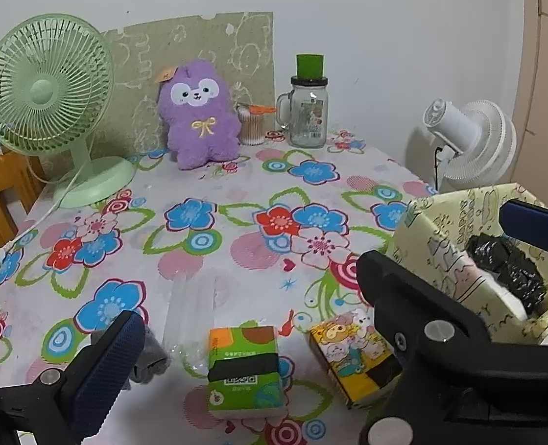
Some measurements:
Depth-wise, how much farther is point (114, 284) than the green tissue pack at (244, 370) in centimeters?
With the green tissue pack at (244, 370) set to zero depth, point (114, 284) sits at 9.8 cm.
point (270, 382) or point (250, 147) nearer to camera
Between point (270, 382) and point (250, 147), the lens is nearest to point (270, 382).
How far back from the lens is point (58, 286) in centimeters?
Looking through the camera, point (58, 286) is about 28.9 cm away.
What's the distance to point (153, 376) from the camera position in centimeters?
Point (153, 376) has a depth from the camera of 21.3 cm.
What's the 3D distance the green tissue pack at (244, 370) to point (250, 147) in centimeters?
In the real scene, the green tissue pack at (244, 370) and point (250, 147) are separated by 47.3 cm, point to point.
